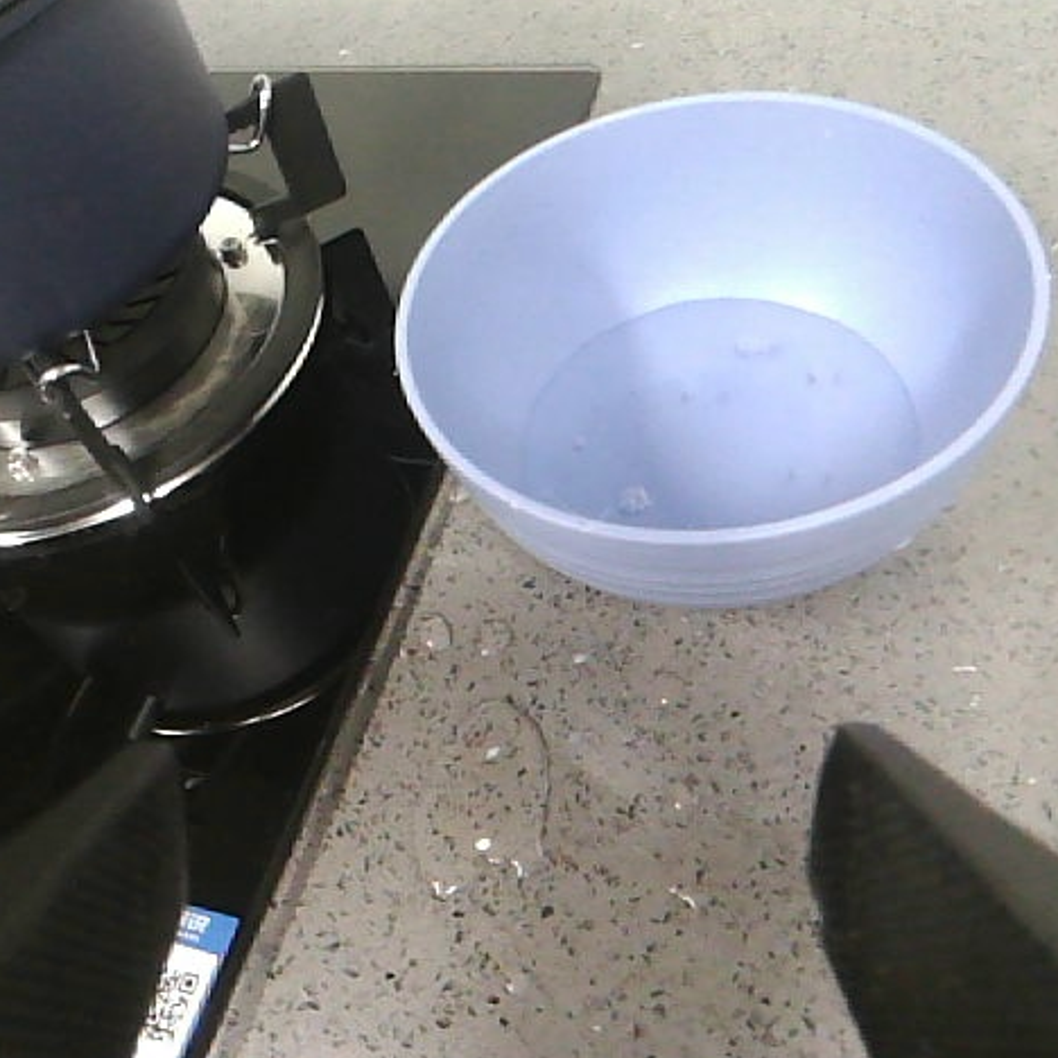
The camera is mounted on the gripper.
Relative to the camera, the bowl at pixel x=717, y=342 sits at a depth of 332 mm.
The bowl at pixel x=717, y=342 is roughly 140 mm across.
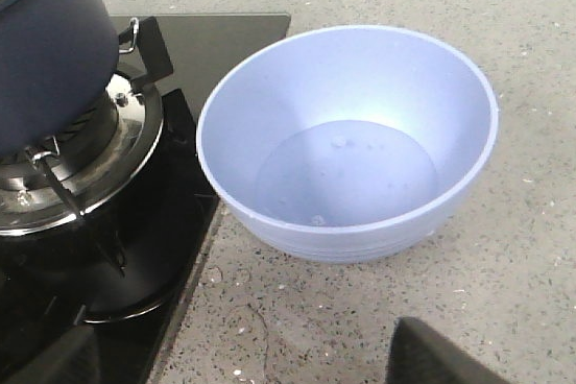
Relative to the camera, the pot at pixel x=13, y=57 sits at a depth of 261 mm.
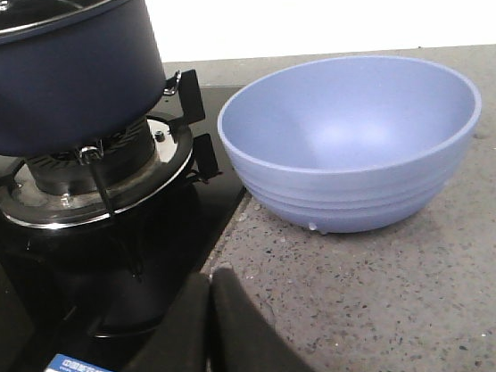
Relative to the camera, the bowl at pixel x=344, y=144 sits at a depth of 329 mm.
